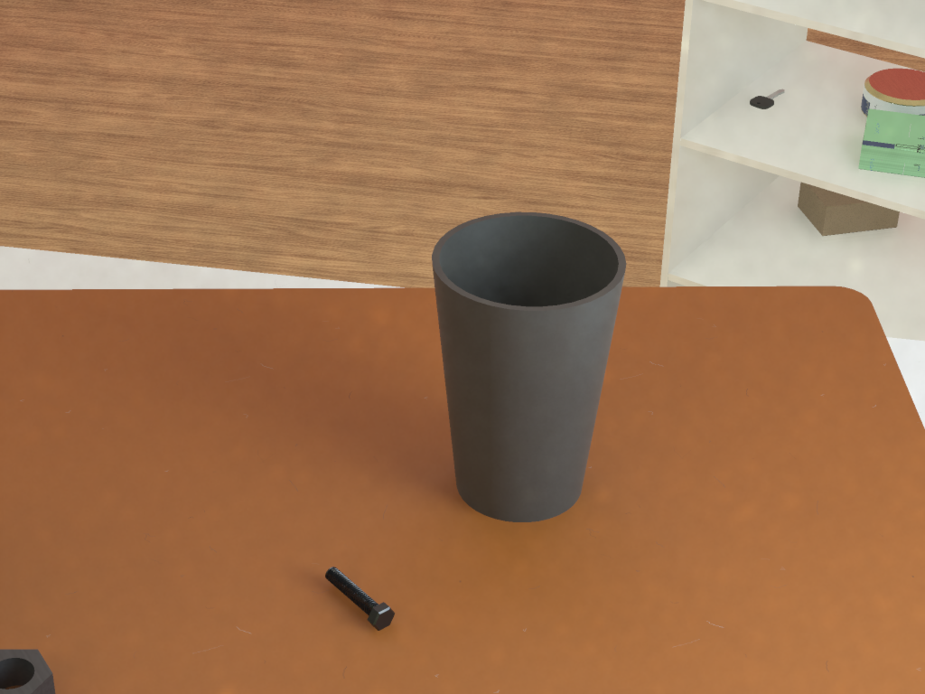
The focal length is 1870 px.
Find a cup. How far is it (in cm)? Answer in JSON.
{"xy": [524, 355], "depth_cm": 71.9}
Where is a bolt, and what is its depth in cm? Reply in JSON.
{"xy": [361, 599], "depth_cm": 72.3}
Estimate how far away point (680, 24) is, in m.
2.952
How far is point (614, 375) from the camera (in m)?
0.869
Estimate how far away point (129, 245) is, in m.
2.342
